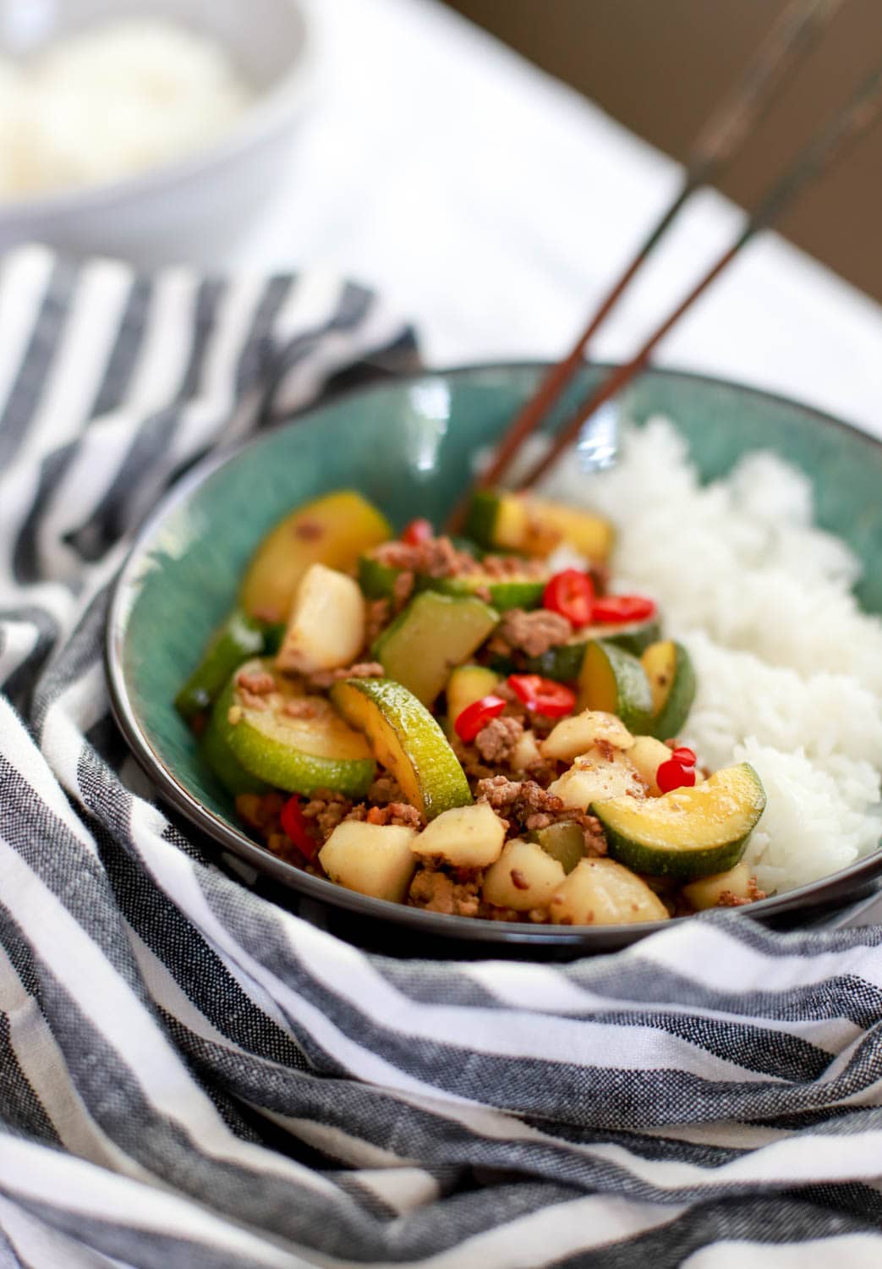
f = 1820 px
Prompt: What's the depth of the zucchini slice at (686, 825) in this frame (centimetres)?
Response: 42.8

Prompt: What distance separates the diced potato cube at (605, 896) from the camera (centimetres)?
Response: 41.7

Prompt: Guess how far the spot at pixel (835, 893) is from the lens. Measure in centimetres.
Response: 40.8

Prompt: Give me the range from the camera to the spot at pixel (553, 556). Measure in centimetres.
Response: 54.9

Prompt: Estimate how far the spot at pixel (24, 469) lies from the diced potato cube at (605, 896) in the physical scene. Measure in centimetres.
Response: 26.2

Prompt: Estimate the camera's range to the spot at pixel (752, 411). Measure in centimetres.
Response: 55.6

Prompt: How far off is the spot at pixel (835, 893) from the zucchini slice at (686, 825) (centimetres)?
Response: 3.9

